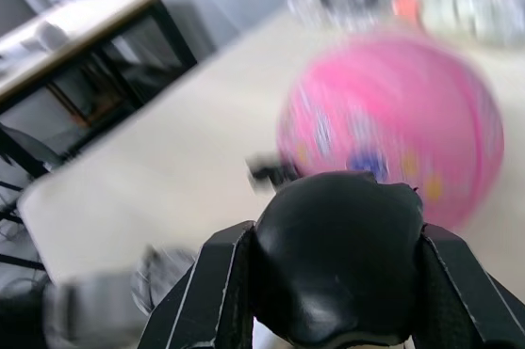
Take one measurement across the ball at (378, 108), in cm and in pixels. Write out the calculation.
Actual size ~ 16.7 cm
Opposite edges: (300, 79), (502, 155)
Size in pixels = sqrt((502 - 300)**2 + (155 - 79)**2) = 216 px
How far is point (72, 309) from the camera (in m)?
0.273
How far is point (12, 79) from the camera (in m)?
1.196
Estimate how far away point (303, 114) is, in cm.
28.1
